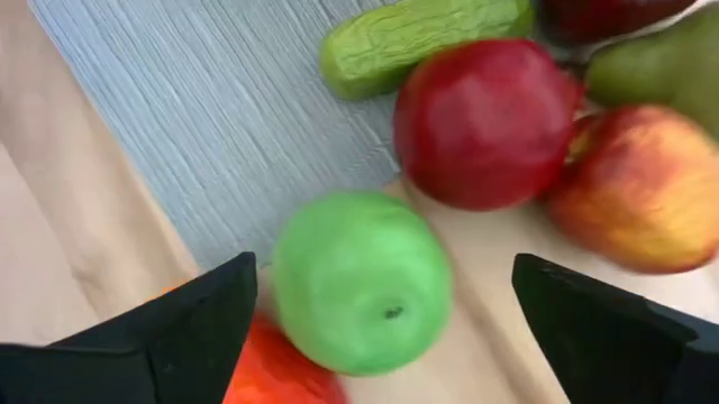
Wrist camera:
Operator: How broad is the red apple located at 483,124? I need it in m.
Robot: 0.076
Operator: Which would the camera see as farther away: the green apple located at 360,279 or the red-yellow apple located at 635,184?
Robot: red-yellow apple
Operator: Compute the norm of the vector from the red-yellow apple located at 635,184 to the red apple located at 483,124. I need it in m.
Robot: 0.075
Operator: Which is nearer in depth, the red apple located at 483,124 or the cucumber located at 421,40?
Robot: red apple
